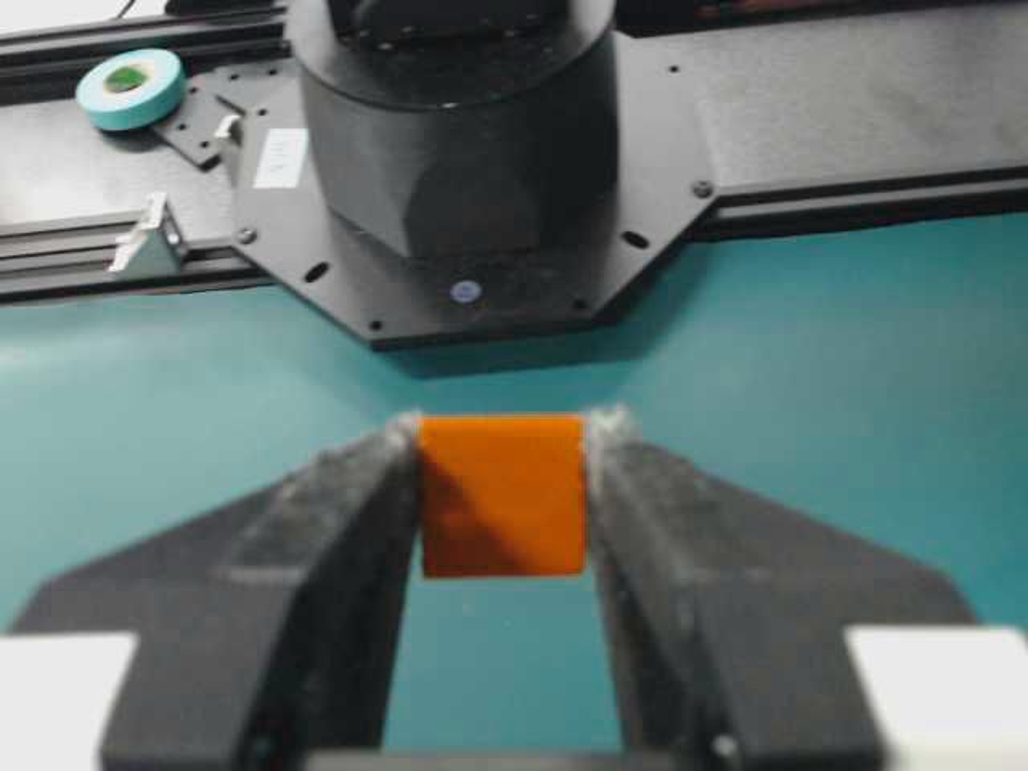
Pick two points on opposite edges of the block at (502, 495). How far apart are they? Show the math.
Real size ≈ 2.5 cm
Endpoints: (501, 416), (504, 577)
Size in the image = √((504 − 501)² + (577 − 416)²) = 161 px
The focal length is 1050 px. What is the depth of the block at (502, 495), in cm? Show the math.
Depth = focal length × real size ÷ size in the image = 1050 × 2.5 ÷ 161 = 16.3 cm
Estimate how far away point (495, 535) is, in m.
0.16
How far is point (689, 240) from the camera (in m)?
0.46
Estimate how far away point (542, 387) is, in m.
0.41
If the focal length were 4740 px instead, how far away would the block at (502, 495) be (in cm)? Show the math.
Depth = focal length × real size ÷ size in the image = 4740 × 2.5 ÷ 161 = 73.6 cm
